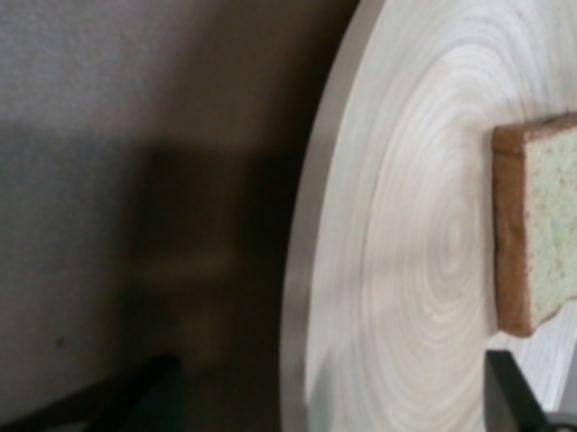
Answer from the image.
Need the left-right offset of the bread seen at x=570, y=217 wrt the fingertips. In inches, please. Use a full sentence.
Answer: The sideways correction needed to align the end effector with the bread seen at x=570, y=217 is 5.0 inches right.
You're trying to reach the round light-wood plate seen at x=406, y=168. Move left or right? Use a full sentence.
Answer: In the photo, the round light-wood plate seen at x=406, y=168 is found to the right of the gripper.
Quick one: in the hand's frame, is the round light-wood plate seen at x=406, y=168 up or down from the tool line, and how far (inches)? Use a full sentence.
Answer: In the gripper's frame, the round light-wood plate seen at x=406, y=168 sits relative to its pointing line, up or down, at 2.1 inches up.
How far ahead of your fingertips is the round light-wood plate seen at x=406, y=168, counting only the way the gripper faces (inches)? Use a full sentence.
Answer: Depth-wise, along the approach, the round light-wood plate seen at x=406, y=168 lies in front of the fingers by 2.0 inches.
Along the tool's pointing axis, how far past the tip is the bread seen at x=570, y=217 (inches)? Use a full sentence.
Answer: Along the tool axis, the bread seen at x=570, y=217 sits beyond the tool tip by 6.0 inches.
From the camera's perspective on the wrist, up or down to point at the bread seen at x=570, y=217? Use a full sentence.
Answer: In image space, the end effector points at the bread seen at x=570, y=217 after moving up.
